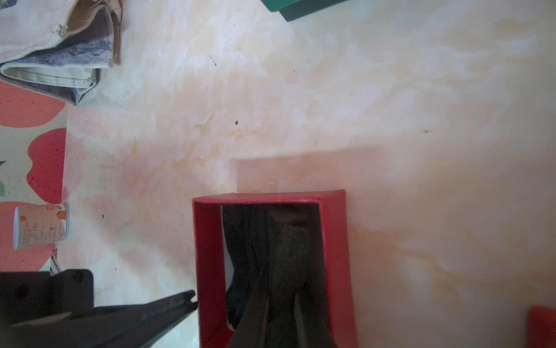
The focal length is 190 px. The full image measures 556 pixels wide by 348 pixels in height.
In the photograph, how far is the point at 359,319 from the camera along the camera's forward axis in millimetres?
94

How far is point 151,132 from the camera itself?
0.216 meters

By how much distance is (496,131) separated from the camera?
0.235 ft

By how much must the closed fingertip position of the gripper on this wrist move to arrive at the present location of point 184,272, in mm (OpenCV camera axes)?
(-84, 35, 77)

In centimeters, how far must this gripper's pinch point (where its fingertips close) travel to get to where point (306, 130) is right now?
7.5

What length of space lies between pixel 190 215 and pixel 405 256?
0.515 ft

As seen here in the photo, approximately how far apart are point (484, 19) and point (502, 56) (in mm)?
15

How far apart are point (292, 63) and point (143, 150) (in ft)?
0.662

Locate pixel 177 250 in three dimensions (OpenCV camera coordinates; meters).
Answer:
(-0.094, 0.070, 0.179)

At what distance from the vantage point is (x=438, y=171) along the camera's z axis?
80mm

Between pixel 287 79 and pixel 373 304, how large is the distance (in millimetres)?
121

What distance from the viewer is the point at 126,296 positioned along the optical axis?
0.236 metres

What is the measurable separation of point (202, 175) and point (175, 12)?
16.2cm

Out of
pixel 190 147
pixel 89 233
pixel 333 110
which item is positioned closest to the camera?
pixel 333 110

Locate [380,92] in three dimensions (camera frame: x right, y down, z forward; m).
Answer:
(0.049, -0.034, 0.093)

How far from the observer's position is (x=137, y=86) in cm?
24.0

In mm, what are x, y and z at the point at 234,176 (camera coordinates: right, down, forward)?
(-33, 5, 143)

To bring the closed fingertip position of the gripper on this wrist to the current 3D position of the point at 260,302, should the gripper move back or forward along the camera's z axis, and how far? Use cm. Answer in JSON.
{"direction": "back", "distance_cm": 2.2}

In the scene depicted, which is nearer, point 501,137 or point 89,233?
point 501,137

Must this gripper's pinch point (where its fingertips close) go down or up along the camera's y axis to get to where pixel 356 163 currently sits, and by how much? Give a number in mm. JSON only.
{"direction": "up", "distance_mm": 53}

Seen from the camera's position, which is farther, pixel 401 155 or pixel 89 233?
pixel 89 233

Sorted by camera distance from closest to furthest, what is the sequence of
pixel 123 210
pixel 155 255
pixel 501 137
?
pixel 501 137, pixel 155 255, pixel 123 210

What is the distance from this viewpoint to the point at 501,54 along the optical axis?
72 millimetres

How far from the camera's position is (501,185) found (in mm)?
70

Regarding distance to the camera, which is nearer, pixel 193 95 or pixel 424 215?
pixel 424 215

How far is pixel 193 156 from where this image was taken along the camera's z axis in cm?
17.1

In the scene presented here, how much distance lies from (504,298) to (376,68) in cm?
9.7
